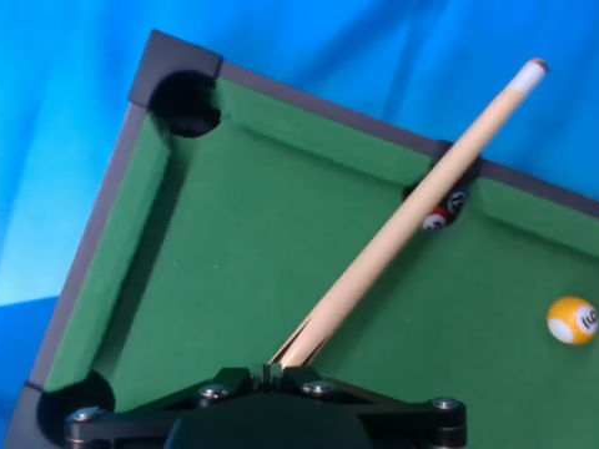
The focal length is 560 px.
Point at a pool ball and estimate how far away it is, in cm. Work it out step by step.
Location: (574, 322)
Edges: (572, 297), (572, 344)
Span in pixels = 344 - 297 = 47 px
Actual span ≈ 2.5 cm
Depth = focal length * actual span / span in pixels = 560 * 2.5 / 47 = 29.8 cm
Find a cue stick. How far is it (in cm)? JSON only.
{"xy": [318, 326], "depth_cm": 28.7}
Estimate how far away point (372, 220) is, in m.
0.318
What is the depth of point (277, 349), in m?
0.321
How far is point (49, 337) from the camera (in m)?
0.299
